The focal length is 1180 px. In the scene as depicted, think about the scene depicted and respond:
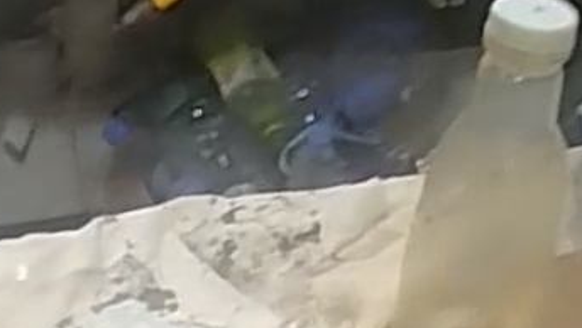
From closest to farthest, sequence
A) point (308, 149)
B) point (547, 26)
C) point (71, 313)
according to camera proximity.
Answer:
point (547, 26), point (71, 313), point (308, 149)

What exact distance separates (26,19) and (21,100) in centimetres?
13.4

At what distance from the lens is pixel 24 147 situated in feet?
5.549

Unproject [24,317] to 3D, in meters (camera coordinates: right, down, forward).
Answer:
(-0.157, 0.090, 0.687)

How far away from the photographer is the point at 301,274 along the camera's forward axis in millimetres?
742

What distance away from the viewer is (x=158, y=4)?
4.201ft

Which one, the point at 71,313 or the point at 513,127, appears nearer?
the point at 513,127

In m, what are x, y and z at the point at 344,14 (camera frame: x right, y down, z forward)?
(0.072, -0.204, 1.627)

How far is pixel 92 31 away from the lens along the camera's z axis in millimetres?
1655

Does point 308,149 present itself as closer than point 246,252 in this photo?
No

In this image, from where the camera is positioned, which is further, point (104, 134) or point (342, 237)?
point (104, 134)

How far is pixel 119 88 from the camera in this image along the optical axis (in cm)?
163.4

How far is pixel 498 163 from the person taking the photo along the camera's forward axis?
0.591m

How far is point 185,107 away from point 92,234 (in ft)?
2.691

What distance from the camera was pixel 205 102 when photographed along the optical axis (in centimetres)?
156.0

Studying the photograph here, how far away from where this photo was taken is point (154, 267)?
742 mm

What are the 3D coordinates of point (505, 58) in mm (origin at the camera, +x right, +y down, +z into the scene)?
(101, -50, 569)

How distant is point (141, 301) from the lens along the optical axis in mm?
712

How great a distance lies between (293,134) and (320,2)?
19.3 centimetres

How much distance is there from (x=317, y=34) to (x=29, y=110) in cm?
42.8

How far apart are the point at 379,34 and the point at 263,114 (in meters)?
0.212

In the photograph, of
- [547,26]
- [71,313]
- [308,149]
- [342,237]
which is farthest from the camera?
[308,149]

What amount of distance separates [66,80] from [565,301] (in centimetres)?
108.8
